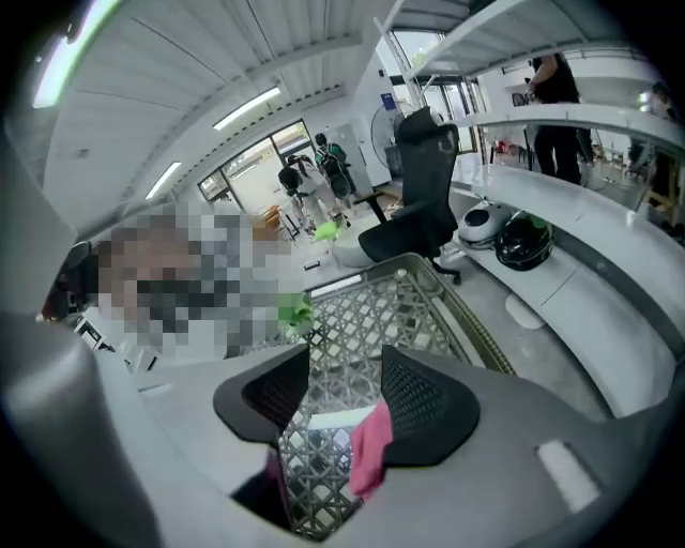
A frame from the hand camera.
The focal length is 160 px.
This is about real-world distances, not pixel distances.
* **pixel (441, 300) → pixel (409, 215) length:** 0.401 m
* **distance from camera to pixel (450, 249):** 1.243 m
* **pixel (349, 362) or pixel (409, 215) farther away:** pixel (409, 215)
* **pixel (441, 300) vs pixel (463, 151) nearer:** pixel (441, 300)
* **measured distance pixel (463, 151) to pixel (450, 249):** 4.943 m
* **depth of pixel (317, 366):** 0.292 m
